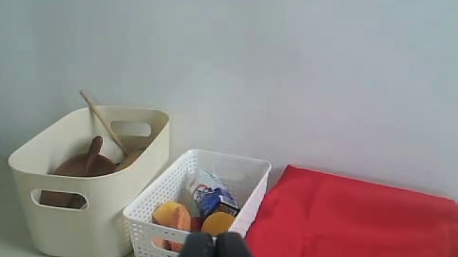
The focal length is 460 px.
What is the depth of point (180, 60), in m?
0.740
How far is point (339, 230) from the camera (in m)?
0.678
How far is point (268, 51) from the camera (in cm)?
68.6
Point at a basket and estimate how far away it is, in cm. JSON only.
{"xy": [90, 232], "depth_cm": 62.4}
